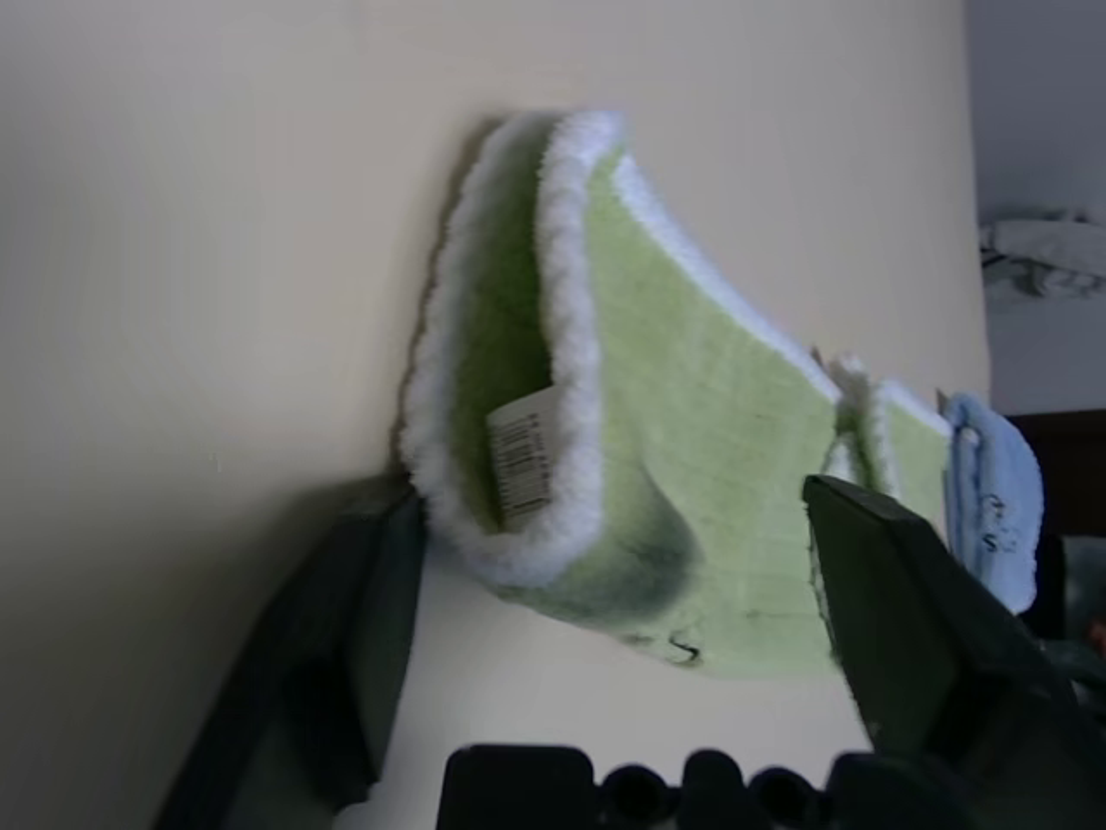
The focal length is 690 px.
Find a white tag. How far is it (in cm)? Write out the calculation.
Position in the image: (521, 427)
Endpoints: (521, 398), (521, 528)
Size in pixels = 528 − 398 = 130 px
True size ≈ 2.3 cm
Distance from the camera = focal length × true size ÷ size in pixels = 690 × 2.3 ÷ 130 = 12.2 cm
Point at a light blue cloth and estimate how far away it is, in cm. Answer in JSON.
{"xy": [992, 479], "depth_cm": 50.9}
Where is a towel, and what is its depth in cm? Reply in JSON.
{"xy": [678, 410], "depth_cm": 18.0}
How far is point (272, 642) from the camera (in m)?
0.075
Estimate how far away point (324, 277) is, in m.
0.122
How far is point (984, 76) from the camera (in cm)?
166.7
